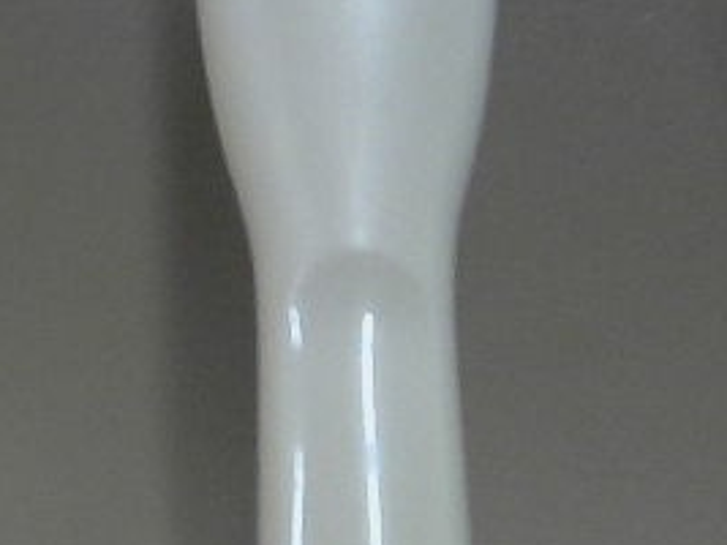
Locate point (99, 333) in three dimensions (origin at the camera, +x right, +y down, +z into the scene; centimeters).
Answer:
(-6.1, 1.4, 28.8)

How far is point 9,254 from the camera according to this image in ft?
0.941

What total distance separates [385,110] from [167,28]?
15.6 centimetres

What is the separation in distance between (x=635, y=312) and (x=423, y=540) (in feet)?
0.543

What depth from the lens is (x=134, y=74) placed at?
285 mm

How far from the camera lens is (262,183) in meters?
0.142

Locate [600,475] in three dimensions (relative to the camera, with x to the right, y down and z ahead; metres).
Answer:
(0.054, 0.046, 0.291)

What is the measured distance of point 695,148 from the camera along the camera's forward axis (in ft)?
0.944

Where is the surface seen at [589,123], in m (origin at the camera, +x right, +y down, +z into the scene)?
(0.050, -0.033, 0.287)

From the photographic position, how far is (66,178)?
286 mm

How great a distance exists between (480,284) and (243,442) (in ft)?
0.215

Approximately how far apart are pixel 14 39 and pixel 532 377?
0.463 feet

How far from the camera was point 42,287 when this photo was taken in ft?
0.943

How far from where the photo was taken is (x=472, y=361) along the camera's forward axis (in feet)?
0.950

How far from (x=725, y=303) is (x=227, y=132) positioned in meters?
0.173

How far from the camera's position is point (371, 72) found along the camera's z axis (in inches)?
5.54

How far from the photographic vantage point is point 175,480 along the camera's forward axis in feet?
0.952

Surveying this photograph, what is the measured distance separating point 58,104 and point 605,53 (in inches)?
4.86
